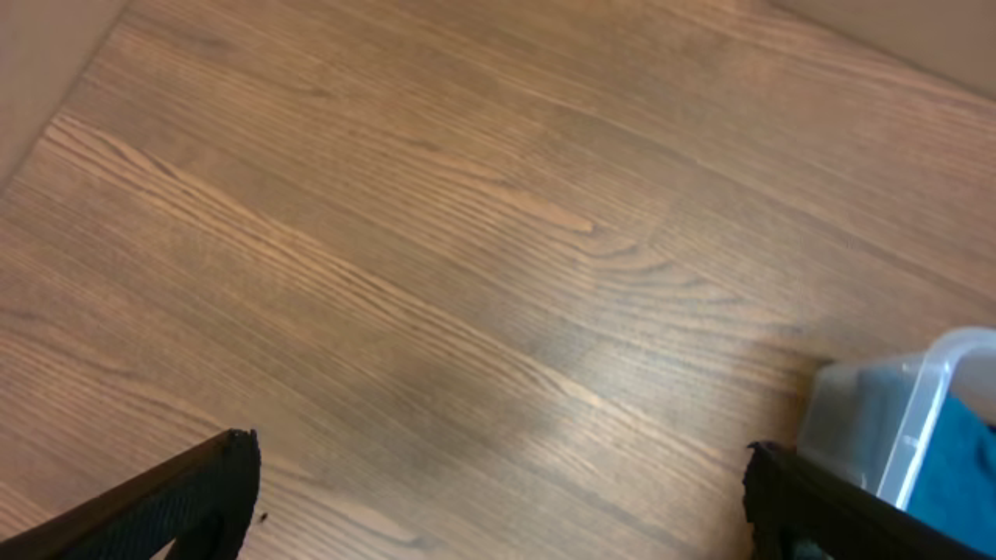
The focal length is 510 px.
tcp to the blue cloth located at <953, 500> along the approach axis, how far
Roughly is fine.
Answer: 18 centimetres
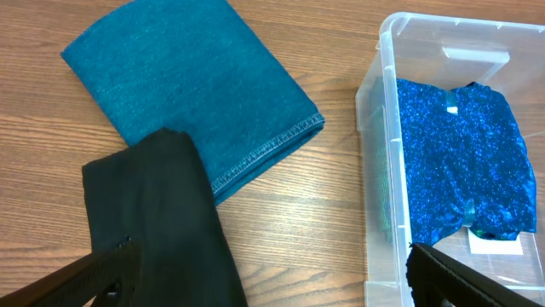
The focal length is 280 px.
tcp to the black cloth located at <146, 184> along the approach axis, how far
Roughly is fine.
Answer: 18 centimetres
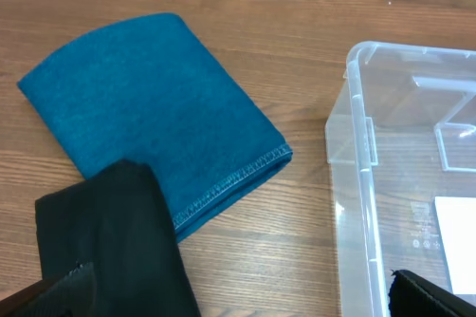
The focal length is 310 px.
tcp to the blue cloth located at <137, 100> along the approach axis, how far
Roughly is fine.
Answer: 31 centimetres
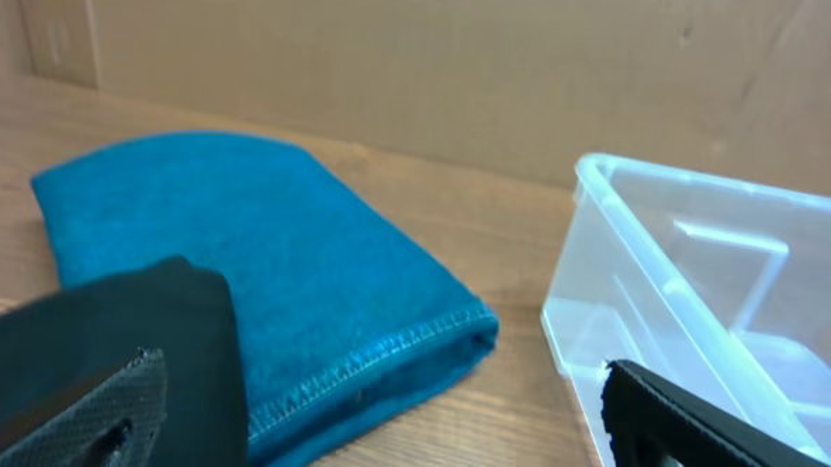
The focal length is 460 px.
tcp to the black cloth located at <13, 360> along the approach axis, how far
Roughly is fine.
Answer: 7 centimetres
